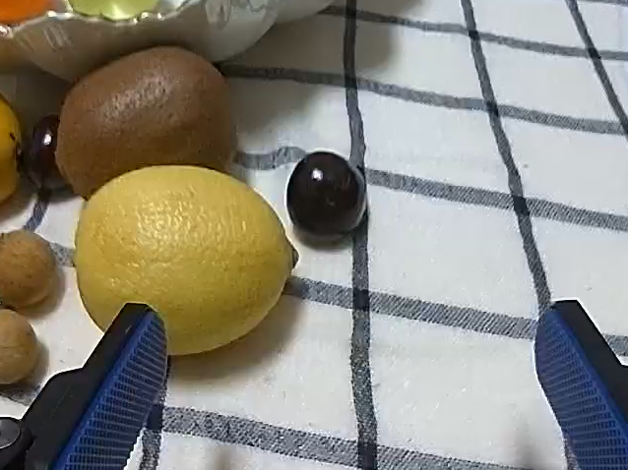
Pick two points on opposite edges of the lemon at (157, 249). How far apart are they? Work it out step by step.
Real size ≈ 5.8 cm
Edge pixels: (79, 220), (280, 294)
Size in pixels = √((280 − 79)² + (294 − 220)²) = 214 px
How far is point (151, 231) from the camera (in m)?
0.14
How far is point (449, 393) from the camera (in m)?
0.17
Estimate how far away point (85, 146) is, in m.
0.18
